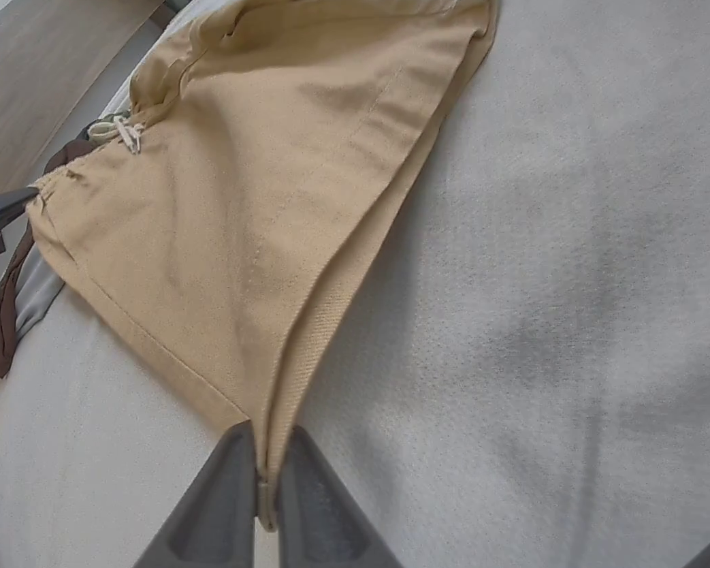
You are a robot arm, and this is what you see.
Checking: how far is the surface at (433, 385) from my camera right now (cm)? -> 9.9 centimeters
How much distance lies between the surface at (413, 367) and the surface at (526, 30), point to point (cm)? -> 14.2 centimeters
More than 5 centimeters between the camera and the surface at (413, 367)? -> yes
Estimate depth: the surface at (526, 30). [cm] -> 12.5 centimeters
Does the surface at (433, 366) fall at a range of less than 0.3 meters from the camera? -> yes
